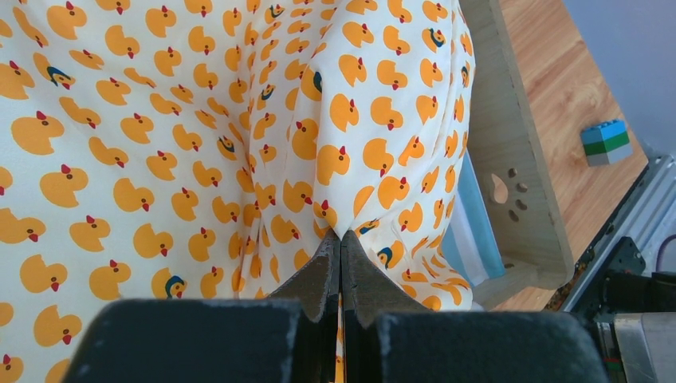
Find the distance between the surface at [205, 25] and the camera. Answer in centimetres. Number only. 21.4
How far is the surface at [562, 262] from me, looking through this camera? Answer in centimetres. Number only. 31.8
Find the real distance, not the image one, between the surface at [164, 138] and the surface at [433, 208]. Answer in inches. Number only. 5.8
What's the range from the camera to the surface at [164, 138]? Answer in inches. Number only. 7.1
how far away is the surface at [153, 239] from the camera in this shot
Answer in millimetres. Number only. 158
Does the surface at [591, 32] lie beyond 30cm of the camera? Yes
